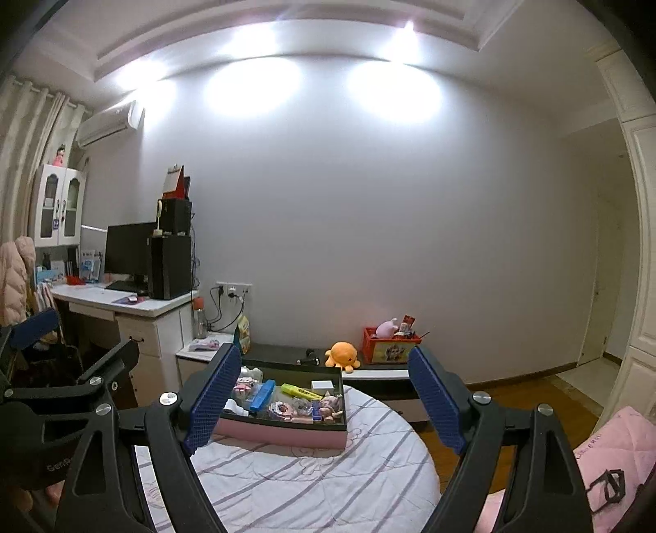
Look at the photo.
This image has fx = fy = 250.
- What's the straight distance from point 372,263 over to point 331,75, in feet? No need to be exact.
= 5
- What's the straight distance from point 185,86 over to point 237,333, in feet? No need to be exact.
= 6
- What's the straight distance from point 414,219 over to point 271,208, in feet? No need to be exact.
= 3
- Range to point 331,75, in feet? No need to be exact.
= 4
- Does point 414,219 sit beyond the 3 feet mark from the camera? Return a boolean.
= true
- please estimate depth for point 246,324
In feet, please. No need to be exact.
= 5
- the depth at point 271,208, in feet? No need to be exact.
= 5
